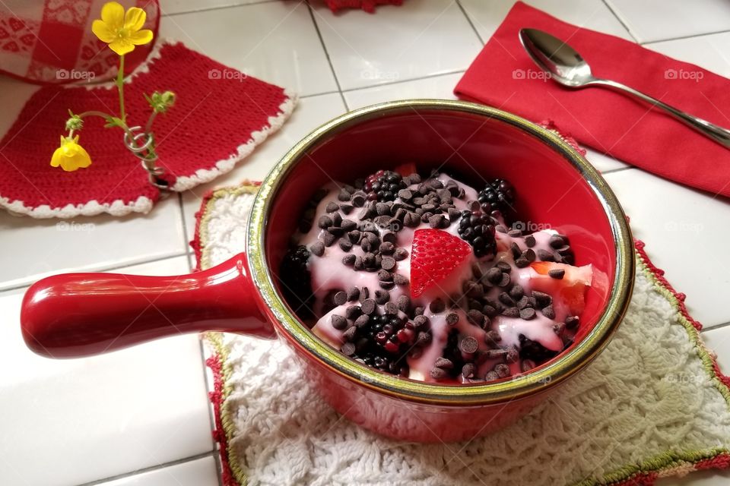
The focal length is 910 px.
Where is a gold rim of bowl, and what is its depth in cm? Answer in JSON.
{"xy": [430, 388], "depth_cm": 29.3}
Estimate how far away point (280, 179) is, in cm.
34.0
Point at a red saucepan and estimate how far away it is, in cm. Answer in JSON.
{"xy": [276, 218], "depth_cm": 34.2}
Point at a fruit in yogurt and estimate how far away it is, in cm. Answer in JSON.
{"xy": [433, 278], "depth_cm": 33.2}
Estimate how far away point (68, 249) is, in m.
0.430
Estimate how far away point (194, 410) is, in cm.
37.9
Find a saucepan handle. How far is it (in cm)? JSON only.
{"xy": [137, 307], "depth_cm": 31.6}
